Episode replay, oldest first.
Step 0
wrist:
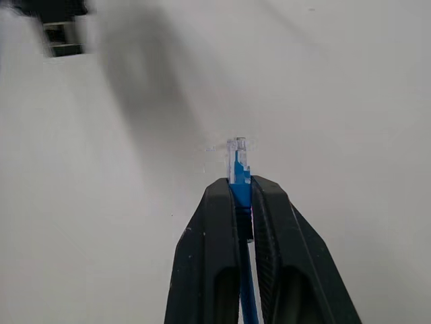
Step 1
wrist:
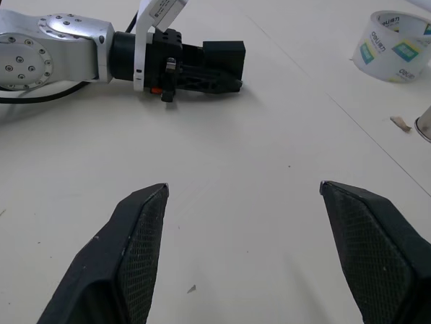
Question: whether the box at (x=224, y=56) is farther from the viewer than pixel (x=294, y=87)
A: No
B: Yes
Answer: A

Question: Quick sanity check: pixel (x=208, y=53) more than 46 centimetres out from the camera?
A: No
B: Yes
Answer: A

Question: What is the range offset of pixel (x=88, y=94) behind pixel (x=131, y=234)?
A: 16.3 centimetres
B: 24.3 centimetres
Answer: B

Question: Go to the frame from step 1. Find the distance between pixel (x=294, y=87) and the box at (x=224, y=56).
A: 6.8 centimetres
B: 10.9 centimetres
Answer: B

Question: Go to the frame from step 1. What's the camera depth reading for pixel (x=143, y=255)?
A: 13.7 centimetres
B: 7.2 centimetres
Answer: B

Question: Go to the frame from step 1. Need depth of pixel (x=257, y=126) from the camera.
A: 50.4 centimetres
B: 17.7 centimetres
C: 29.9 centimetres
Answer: C

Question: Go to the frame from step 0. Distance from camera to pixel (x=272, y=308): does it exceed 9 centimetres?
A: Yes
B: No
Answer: B

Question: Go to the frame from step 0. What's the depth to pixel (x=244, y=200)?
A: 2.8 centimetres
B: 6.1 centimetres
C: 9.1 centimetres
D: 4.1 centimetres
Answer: C

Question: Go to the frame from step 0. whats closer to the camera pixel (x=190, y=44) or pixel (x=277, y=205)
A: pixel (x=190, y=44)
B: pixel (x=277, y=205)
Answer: B

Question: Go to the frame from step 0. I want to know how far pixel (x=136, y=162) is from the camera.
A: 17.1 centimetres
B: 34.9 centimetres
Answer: A

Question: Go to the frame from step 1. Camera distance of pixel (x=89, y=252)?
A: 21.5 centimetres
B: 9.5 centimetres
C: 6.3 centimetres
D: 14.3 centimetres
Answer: C

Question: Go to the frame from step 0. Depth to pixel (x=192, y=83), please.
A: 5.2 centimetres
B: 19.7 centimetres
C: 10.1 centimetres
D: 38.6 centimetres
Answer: B

